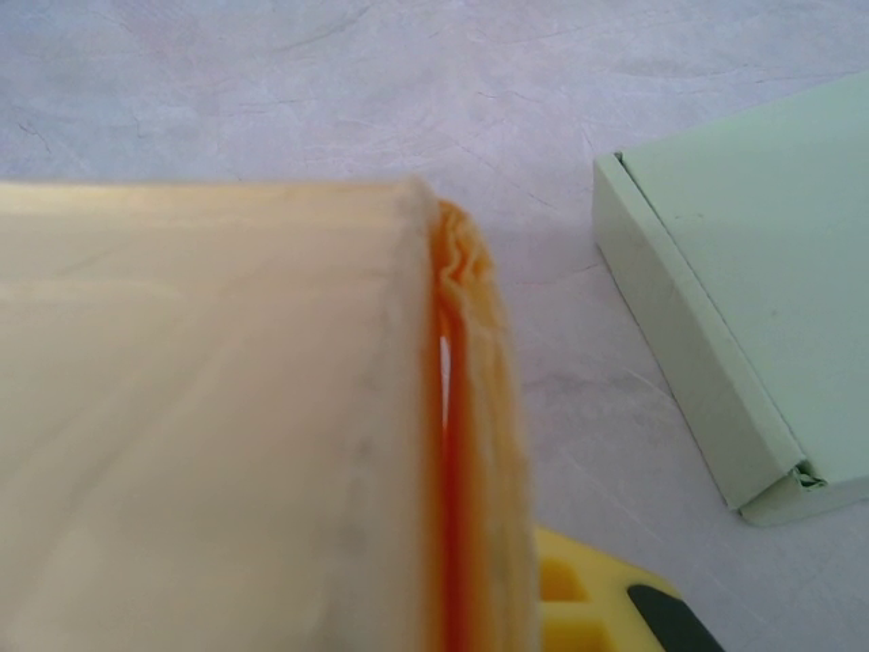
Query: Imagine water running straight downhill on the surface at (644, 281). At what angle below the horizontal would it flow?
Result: about 89 degrees
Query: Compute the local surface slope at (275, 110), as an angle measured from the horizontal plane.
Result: about 0 degrees
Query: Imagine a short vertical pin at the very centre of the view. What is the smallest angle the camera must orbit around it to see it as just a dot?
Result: about 32 degrees
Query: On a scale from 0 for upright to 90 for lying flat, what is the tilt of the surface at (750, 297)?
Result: about 89 degrees
